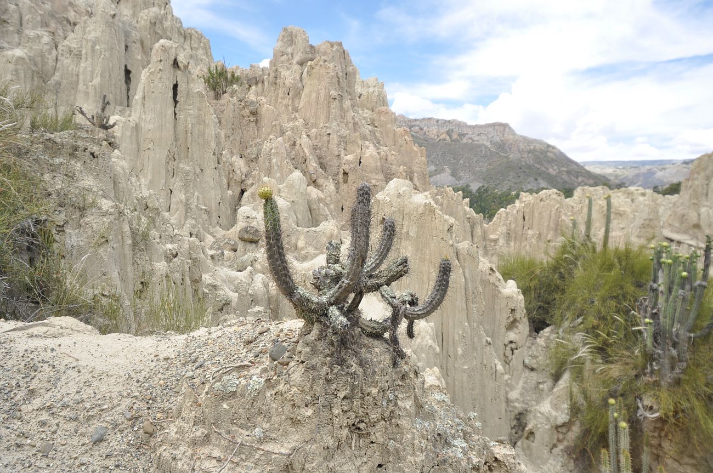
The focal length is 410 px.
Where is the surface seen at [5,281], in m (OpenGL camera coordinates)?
(-3.54, -0.46, -4.10)

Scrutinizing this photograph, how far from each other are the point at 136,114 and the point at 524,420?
1669cm

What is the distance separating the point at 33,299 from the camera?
14.1ft

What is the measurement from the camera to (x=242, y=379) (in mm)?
2561

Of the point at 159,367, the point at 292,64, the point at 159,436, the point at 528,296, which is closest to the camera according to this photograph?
the point at 159,436

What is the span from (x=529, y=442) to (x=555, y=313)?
3217mm

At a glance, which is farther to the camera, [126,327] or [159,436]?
[126,327]

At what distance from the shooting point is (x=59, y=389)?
2.97m

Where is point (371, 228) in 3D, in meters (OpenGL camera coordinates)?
(0.09, 0.05, -2.54)

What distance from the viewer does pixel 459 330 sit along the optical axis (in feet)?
27.8

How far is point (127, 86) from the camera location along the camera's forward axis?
2102 centimetres

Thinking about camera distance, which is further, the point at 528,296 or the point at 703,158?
the point at 703,158

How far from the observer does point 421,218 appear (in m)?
8.71

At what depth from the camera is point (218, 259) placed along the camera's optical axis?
1089 centimetres

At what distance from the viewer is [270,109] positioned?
2358 centimetres

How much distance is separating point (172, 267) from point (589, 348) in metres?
8.35

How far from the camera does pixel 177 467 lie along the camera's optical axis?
2340 millimetres

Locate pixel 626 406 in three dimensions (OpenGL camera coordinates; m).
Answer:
(5.02, -3.18, -7.58)

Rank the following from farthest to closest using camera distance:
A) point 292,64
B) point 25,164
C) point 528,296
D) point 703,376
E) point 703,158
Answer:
point 292,64 → point 703,158 → point 528,296 → point 703,376 → point 25,164

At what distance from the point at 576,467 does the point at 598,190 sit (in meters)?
20.7

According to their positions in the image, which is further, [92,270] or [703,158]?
[703,158]

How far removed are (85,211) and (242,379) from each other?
3.83 m

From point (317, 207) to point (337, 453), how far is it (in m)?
14.0
